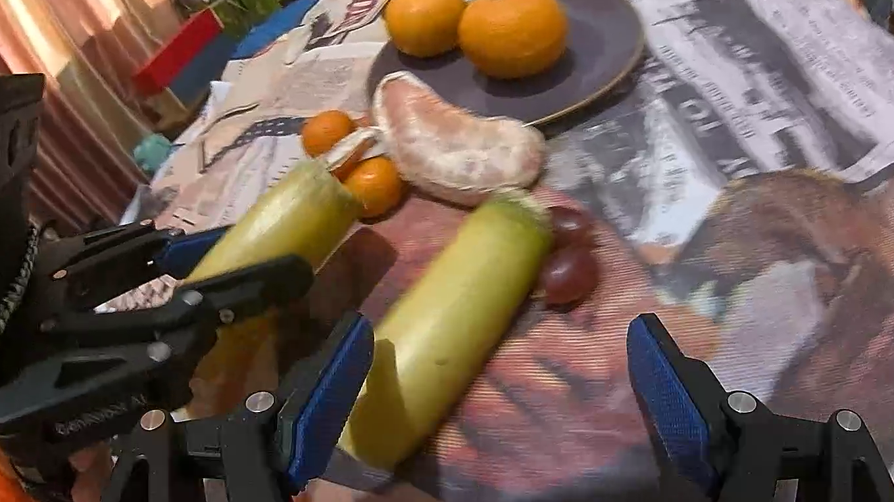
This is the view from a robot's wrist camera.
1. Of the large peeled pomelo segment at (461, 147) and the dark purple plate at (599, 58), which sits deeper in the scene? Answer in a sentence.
When the large peeled pomelo segment at (461, 147) and the dark purple plate at (599, 58) are compared by camera distance, the farther is the dark purple plate.
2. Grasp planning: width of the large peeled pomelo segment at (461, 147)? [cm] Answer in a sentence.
Width-wise, the large peeled pomelo segment at (461, 147) comes in at 4.6 cm.
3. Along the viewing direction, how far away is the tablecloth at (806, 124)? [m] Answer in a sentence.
The camera is separated from the tablecloth at (806, 124) by 0.177 m.
